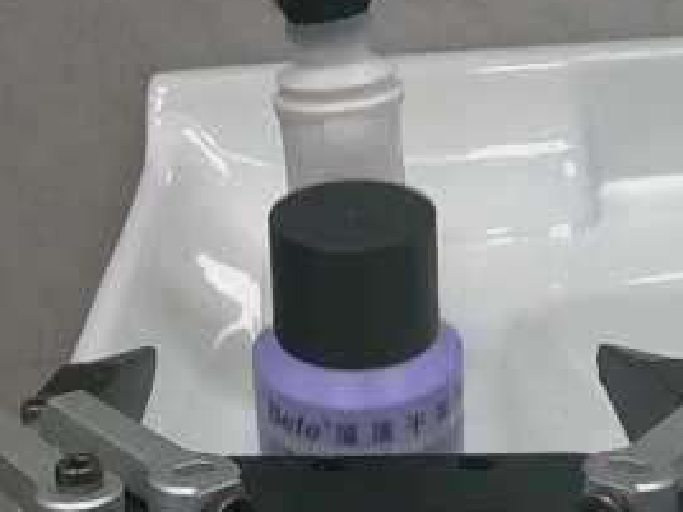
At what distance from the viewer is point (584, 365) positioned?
436 millimetres

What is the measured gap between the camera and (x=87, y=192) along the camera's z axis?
0.544 m

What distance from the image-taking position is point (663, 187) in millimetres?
518

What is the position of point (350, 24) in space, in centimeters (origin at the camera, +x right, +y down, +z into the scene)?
(0.3, -6.8, 29.1)

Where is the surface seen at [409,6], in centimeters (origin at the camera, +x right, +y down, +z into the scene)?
(3.4, -12.7, 50.3)

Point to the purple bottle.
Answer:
[355,332]

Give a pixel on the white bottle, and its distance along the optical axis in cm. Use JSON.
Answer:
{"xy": [340, 90], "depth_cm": 29.0}

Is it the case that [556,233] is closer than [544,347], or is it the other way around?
[544,347]

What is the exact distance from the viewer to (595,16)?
0.512 m

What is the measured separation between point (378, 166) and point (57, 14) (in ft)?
0.885

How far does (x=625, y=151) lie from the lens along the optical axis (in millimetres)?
514

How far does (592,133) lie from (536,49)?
0.169 feet

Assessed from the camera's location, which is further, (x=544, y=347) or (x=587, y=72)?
(x=587, y=72)

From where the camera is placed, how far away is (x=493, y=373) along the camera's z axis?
422 millimetres

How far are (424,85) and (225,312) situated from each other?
15.1cm

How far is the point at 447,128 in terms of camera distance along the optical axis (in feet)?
1.628

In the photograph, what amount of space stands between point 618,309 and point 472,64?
144 millimetres

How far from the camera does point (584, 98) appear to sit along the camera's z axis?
19.82 inches

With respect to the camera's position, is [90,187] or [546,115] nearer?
[546,115]
